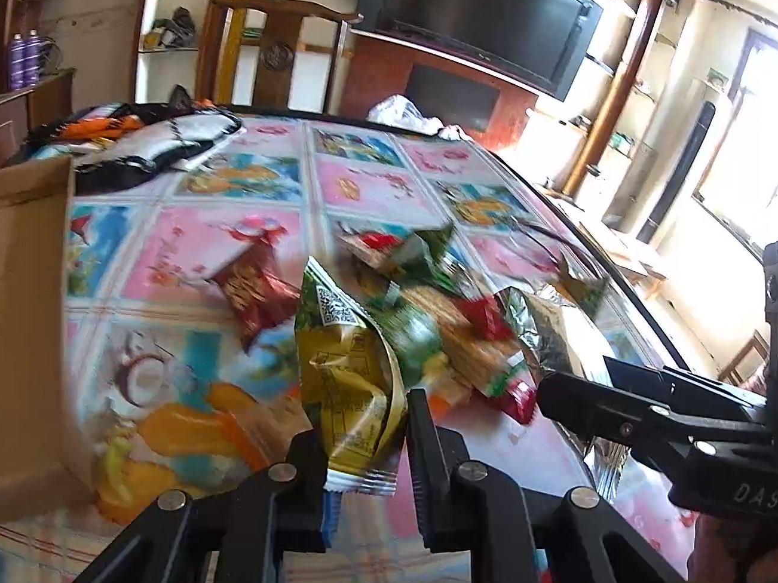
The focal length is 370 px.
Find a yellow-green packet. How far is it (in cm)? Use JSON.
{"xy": [347, 375], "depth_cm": 10.0}
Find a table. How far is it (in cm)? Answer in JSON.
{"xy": [356, 184], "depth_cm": 40.2}
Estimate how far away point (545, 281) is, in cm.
35.1
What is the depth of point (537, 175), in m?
2.068
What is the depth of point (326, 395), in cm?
9.6
